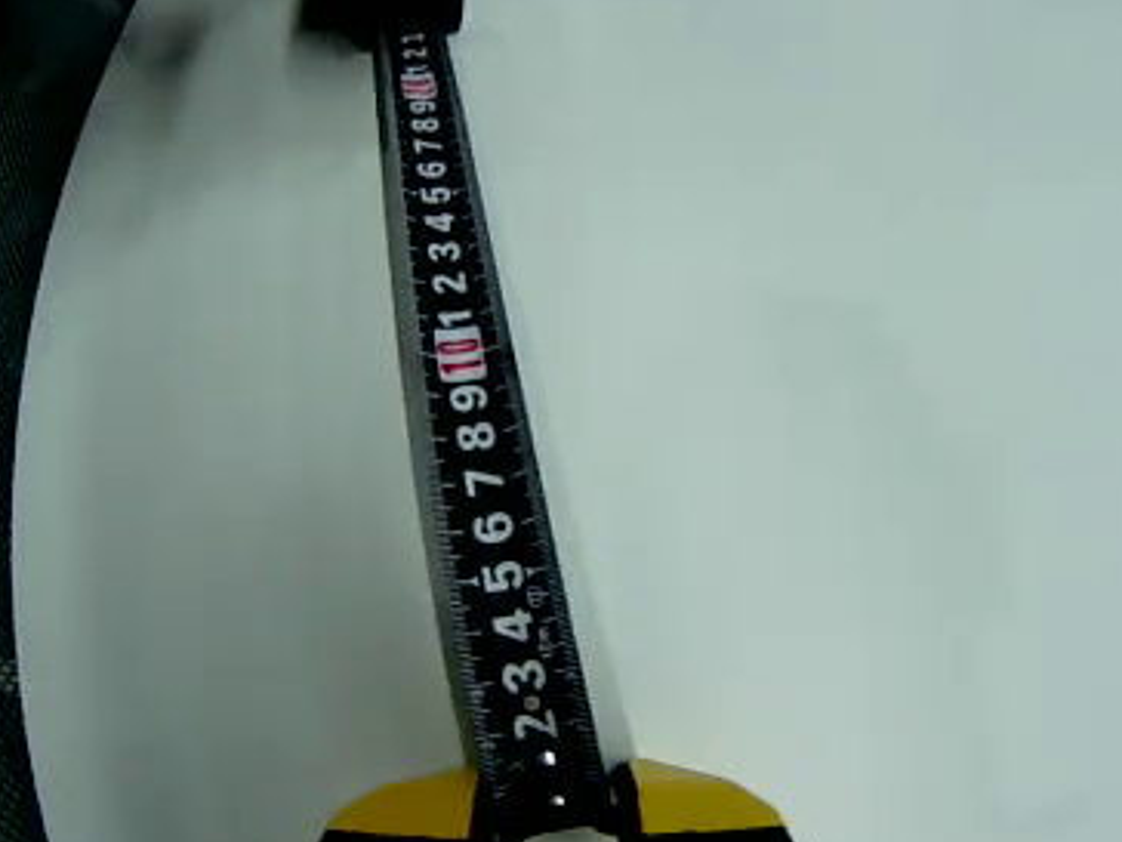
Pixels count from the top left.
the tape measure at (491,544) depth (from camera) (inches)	5.0
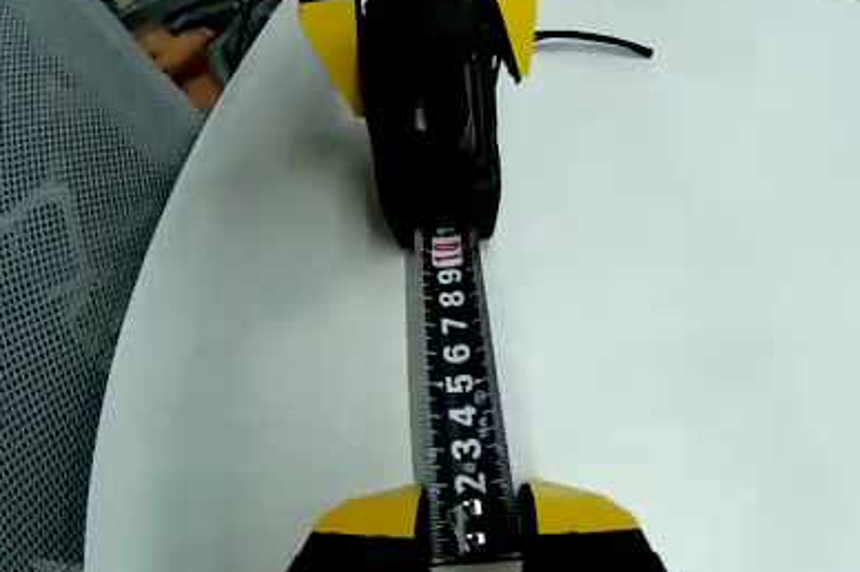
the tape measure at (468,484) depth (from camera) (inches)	4.4
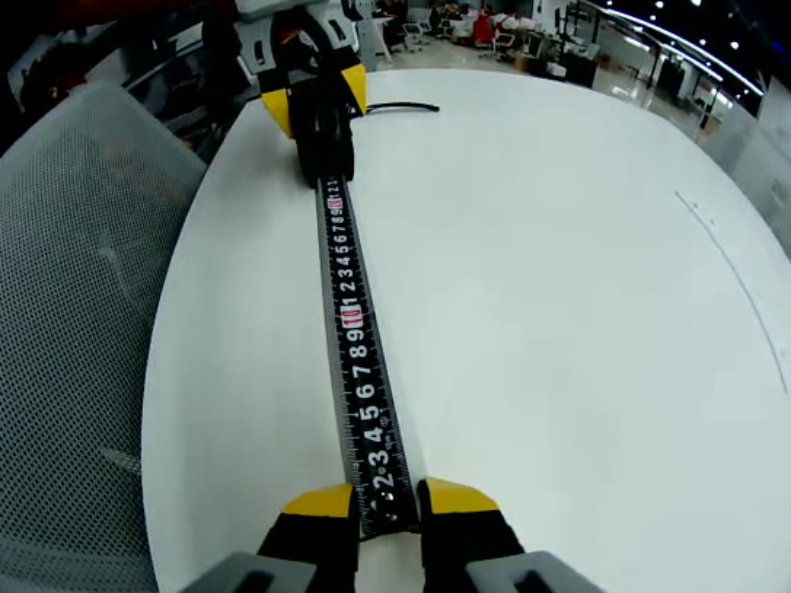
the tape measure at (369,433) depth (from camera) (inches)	5.0
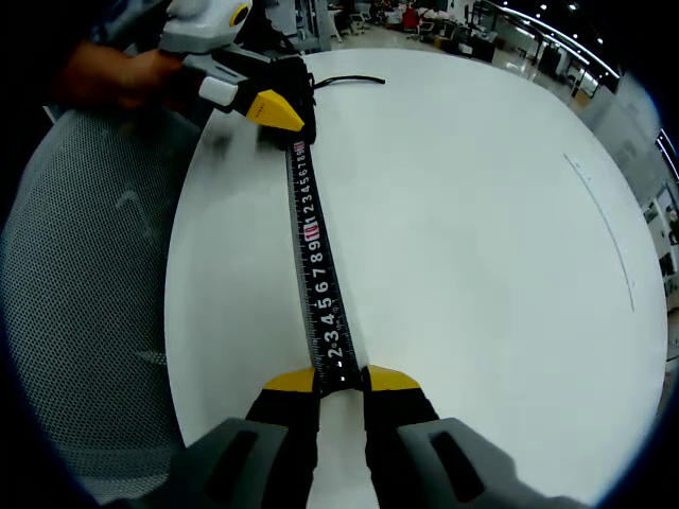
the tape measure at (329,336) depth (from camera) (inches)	4.7
